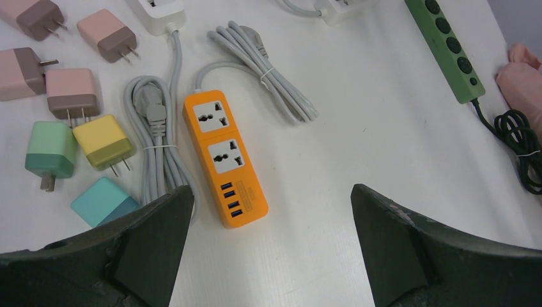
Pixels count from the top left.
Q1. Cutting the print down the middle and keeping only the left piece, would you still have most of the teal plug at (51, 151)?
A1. yes

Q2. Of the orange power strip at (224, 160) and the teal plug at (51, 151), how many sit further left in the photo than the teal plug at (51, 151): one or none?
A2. none

